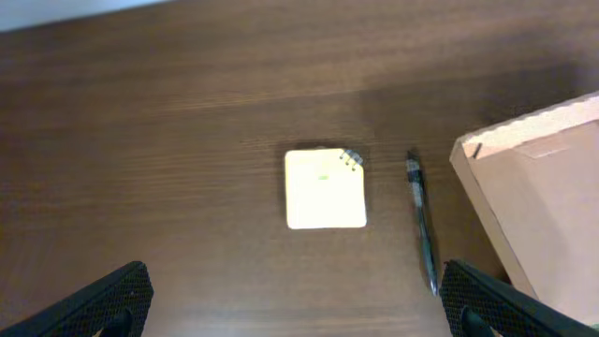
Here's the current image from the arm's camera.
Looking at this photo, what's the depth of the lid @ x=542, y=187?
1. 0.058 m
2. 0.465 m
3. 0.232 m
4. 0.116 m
3. 0.232 m
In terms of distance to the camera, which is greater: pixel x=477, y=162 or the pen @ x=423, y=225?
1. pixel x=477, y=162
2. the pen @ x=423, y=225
2. the pen @ x=423, y=225
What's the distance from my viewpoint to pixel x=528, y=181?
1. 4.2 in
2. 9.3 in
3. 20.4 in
2. 9.3 in
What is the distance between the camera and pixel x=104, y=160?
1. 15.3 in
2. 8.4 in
1. 15.3 in
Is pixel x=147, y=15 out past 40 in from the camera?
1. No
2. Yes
1. No
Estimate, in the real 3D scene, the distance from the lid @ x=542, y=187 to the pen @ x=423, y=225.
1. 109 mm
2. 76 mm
1. 109 mm
